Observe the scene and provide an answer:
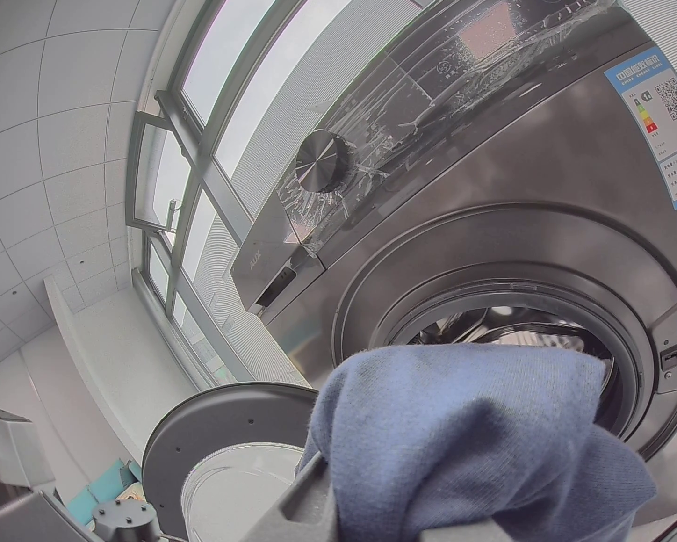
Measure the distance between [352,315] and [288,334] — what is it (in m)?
0.14

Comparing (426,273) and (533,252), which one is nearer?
(533,252)

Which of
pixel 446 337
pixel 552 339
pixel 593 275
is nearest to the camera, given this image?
pixel 593 275

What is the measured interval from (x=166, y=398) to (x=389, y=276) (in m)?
3.95

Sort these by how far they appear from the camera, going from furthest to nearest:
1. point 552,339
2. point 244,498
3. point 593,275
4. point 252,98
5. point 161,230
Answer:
point 161,230 → point 252,98 → point 552,339 → point 244,498 → point 593,275

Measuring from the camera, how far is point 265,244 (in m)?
0.33

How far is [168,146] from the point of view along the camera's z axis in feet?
6.21

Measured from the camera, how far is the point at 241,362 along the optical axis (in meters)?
2.44

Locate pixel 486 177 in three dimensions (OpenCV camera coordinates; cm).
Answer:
(10.7, -7.3, 15.6)

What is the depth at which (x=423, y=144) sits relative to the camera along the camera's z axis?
17.1 cm

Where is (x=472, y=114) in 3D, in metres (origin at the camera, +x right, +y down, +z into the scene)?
(0.091, -0.116, 0.144)

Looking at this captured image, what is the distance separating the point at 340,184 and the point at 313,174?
2.8 centimetres

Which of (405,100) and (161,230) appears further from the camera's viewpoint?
(161,230)

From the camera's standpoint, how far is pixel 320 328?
1.078 ft

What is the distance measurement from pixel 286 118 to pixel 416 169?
4.148 ft

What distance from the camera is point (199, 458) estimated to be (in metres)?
0.27

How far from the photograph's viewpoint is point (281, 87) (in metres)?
1.13

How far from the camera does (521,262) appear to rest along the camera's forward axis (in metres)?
0.17

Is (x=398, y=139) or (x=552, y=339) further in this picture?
(x=552, y=339)

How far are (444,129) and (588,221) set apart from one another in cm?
12.7

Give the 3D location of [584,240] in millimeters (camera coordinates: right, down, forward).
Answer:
(181, -30, 127)

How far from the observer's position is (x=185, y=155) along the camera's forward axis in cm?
159.0

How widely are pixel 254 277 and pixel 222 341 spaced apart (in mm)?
2493
